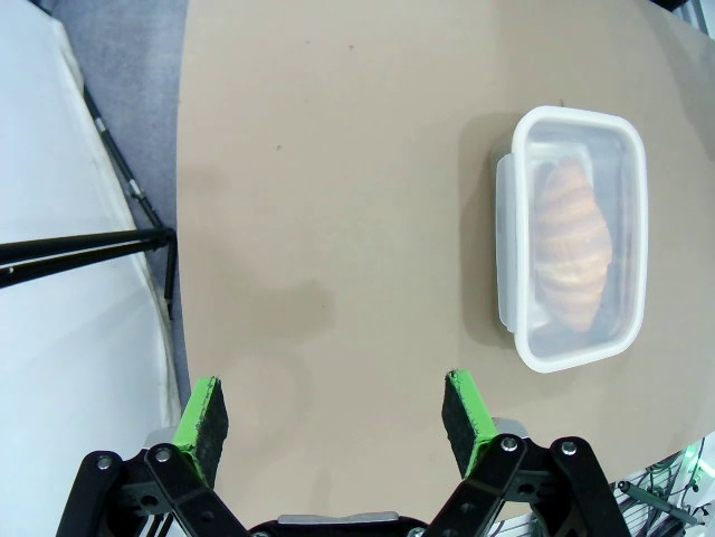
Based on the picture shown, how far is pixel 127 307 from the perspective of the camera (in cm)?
88.8

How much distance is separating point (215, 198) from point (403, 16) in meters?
0.21

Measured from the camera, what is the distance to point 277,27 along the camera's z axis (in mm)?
266

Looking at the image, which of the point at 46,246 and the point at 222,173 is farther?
the point at 46,246

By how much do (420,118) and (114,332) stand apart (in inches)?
32.78

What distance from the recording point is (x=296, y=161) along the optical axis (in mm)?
285

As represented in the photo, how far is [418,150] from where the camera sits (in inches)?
11.67

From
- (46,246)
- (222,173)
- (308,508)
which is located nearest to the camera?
(222,173)

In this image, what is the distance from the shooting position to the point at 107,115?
95.8 centimetres

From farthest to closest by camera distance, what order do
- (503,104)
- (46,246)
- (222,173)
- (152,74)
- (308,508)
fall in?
(152,74) > (46,246) > (308,508) > (503,104) > (222,173)

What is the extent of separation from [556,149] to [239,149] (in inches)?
10.24

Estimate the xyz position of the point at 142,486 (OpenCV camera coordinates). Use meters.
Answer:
(-0.055, 0.054, 0.084)

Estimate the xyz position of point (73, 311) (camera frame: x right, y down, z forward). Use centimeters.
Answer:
(-58.5, 7.6, 68.9)

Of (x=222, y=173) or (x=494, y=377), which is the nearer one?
(x=222, y=173)

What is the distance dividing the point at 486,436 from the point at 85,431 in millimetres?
798

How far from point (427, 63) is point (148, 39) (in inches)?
41.82

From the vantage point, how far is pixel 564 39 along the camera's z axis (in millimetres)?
297

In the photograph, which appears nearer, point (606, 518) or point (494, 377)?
point (606, 518)

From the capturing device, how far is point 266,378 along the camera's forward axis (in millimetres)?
306

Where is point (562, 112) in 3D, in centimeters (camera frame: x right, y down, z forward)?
(14.8, -11.7, 25.2)

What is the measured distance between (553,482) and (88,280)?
946mm

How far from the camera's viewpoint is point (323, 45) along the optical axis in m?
0.27

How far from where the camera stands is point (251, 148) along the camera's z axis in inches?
10.96
